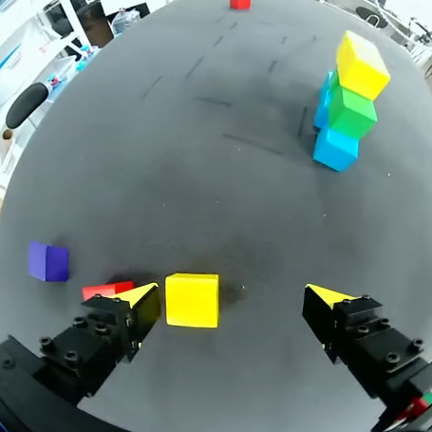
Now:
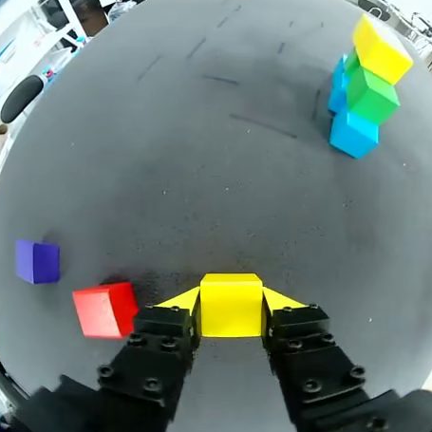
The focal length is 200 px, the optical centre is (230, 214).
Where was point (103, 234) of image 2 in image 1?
[109, 239]
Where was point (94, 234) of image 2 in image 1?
[101, 238]
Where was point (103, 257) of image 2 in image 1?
[109, 259]
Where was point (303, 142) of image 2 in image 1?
[287, 158]
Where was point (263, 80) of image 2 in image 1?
[253, 99]
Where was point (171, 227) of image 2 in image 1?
[169, 234]
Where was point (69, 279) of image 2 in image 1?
[77, 279]
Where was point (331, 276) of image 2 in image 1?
[312, 280]
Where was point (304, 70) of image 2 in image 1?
[293, 88]
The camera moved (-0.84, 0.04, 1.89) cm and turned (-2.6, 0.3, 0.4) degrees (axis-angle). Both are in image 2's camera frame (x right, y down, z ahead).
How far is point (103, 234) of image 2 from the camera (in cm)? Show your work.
In image 1: (109, 239)
Lens distortion: too large to triangulate
Depth by eye: about 12.2 cm
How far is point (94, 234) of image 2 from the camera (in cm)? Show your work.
In image 1: (101, 238)
Lens distortion: too large to triangulate
Depth by eye: about 12.2 cm
